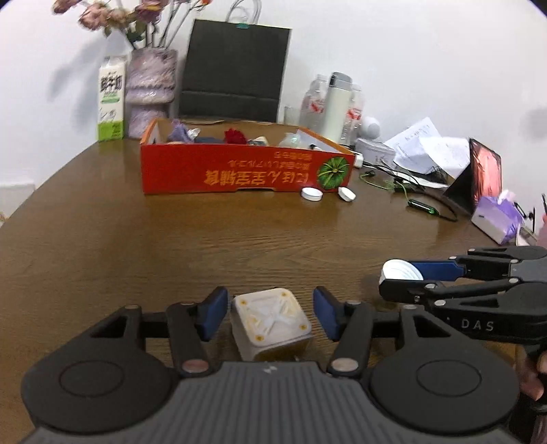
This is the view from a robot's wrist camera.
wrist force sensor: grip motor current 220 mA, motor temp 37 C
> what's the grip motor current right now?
The grip motor current reads 220 mA.
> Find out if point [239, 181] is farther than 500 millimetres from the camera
no
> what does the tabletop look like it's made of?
It looks like wood, or a wood-look laminate.
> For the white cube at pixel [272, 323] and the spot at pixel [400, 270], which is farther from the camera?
spot at pixel [400, 270]
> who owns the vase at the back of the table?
can't tell from the photo
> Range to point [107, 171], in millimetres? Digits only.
362
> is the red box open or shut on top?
open on top
